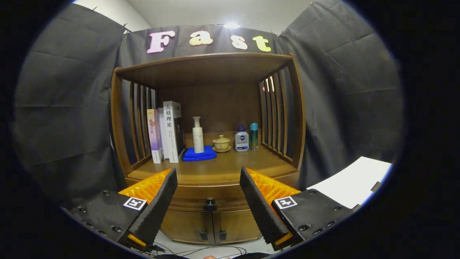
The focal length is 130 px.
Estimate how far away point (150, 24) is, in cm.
221.3
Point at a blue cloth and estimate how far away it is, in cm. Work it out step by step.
Position in the image: (208, 155)
Endpoints: (183, 155), (214, 151)
Apparent size = √((214 - 183)² + (155 - 151)²) = 31 px
Physical size ≈ 12.3 cm
Depth = focal length · physical size / apparent size = 130 · 12.3 / 31 = 51.6 cm
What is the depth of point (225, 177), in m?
0.344
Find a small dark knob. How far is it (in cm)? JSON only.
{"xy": [209, 207], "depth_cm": 26.3}
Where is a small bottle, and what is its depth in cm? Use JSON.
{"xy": [253, 137], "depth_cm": 55.9}
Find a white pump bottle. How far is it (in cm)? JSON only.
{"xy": [197, 129], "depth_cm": 55.6}
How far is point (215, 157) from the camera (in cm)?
50.8
